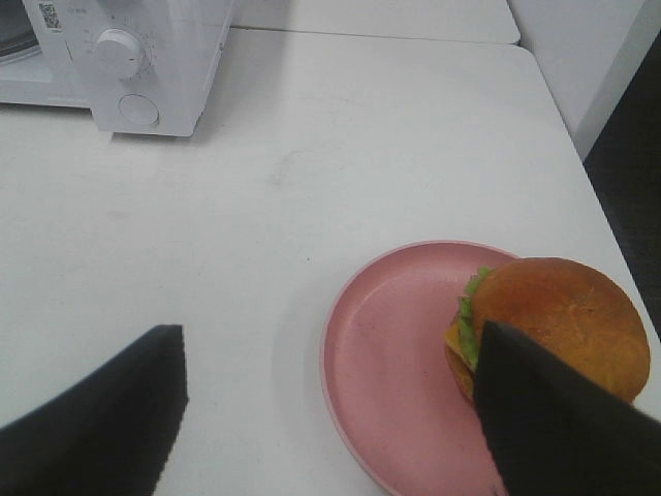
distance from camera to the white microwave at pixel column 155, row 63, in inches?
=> 17.8
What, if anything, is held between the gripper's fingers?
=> Nothing is held, as the gripper's fingers are wide apart.
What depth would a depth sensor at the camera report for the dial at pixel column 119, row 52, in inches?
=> 16.7
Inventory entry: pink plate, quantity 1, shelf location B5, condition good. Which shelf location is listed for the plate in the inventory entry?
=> Shelf B5
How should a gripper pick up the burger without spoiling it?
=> Grip the sides gently, without squashing it
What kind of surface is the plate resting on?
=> The plate is resting on a smooth white tabletop.
